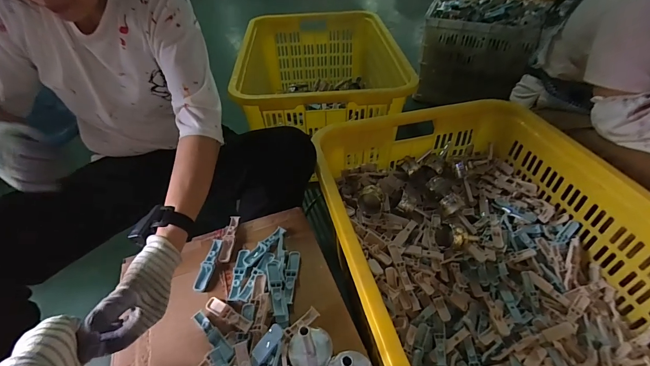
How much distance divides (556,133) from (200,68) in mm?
867

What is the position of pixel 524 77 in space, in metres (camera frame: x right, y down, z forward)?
(0.682, -0.361, 1.102)

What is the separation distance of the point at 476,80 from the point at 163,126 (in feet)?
4.59

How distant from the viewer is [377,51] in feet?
5.21

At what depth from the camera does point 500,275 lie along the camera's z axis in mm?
722

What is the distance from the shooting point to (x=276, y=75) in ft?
5.41

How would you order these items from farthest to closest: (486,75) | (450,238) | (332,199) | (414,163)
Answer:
(486,75) → (414,163) → (450,238) → (332,199)

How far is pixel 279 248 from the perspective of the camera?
22.67 inches

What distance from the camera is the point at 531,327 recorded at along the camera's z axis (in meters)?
0.66

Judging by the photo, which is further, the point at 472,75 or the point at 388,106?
the point at 472,75

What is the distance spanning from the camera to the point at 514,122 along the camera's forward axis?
0.90m

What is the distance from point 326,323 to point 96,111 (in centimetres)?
61.4

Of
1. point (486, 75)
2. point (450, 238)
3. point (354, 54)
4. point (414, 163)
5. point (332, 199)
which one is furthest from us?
point (354, 54)

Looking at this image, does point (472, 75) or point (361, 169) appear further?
point (472, 75)

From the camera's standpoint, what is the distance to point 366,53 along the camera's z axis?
63.86 inches

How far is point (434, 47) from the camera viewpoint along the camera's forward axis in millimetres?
1646

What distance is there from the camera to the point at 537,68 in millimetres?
1055

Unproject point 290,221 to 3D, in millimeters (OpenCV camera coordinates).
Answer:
(-69, 76, 634)

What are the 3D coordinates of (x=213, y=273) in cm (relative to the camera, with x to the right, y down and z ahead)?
(-19.4, 15.8, 56.0)

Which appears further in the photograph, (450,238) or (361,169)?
(361,169)

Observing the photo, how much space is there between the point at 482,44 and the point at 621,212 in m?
1.03

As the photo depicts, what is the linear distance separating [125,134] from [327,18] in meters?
1.21

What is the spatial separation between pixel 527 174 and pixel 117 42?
100.9 centimetres
